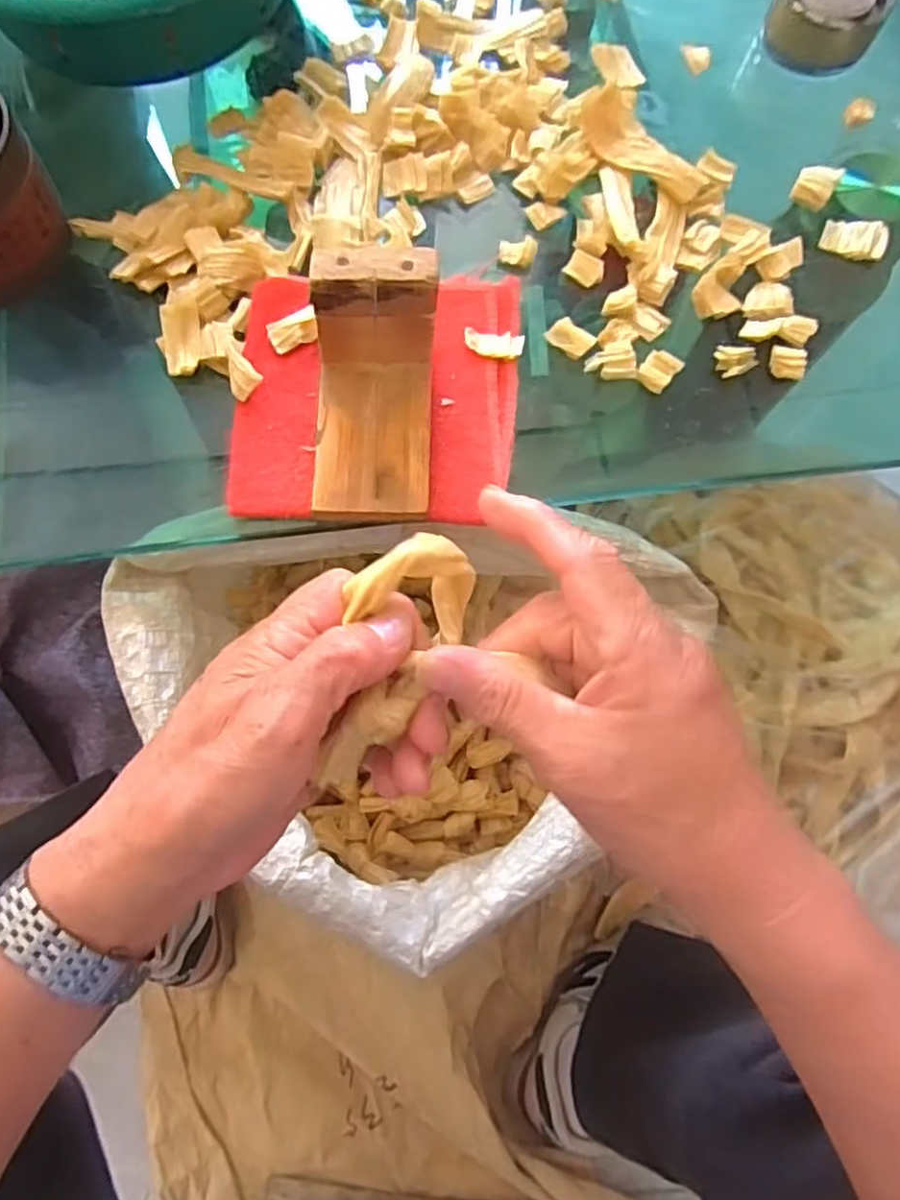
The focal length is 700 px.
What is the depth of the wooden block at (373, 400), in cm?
34.2
